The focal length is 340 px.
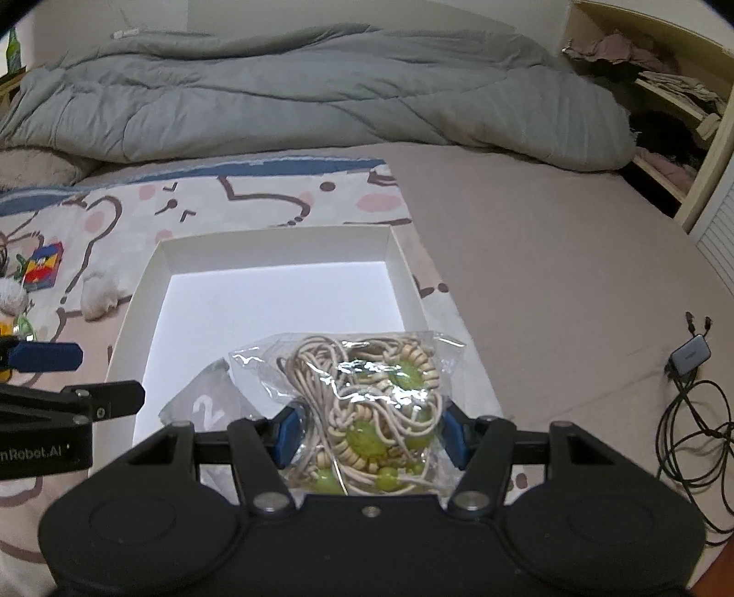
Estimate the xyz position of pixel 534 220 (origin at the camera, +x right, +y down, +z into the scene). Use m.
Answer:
(0.290, -0.176, 0.552)

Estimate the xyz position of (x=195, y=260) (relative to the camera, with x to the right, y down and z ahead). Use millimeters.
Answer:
(-206, -67, 351)

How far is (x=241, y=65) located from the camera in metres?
0.59

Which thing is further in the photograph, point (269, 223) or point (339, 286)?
point (269, 223)

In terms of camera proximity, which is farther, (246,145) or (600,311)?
(246,145)

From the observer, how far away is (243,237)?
0.35 metres

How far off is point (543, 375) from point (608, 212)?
57.4cm

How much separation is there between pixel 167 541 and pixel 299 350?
97 millimetres

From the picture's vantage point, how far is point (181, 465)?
64mm

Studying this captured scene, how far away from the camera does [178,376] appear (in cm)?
27.3

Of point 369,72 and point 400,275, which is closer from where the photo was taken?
point 400,275

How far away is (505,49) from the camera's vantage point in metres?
0.78

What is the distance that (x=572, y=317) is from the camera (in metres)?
0.40

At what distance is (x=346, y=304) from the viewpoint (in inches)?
13.97

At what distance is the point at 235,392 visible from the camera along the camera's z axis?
253 mm

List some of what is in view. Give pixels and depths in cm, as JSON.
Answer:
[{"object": "pouch", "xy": [205, 409], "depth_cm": 24.3}]

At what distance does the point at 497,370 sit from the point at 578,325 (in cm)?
15.9

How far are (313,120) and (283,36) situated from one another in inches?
16.45
